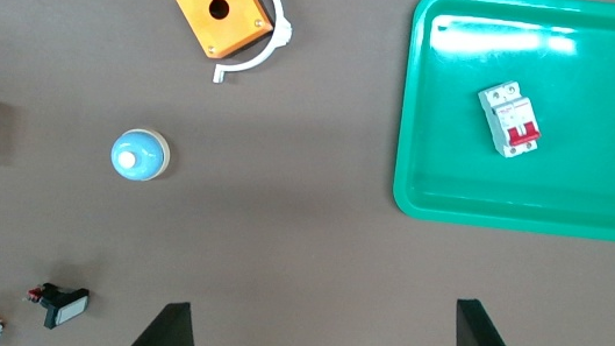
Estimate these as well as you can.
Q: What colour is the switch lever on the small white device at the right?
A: The switch lever is red.
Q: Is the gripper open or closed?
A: It is open.
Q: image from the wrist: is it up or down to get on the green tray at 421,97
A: Up.
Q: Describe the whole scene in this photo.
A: The camera looks down on a plain grey-brown surface with several objects spread across it. A green tray holding a small white device with a red switch is on the right, and a blue and white rounded object sits on the left. A yellow-orange block with a white curved piece is at the top, a small dark device is at the lower left, and two dark gripper fingers show at the bottom edge.
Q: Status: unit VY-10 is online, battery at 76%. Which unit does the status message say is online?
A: The unit online is VY-10.
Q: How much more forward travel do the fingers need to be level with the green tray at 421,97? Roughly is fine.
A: ~37 cm.
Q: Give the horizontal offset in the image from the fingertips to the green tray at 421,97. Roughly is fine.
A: Right 9 cm.
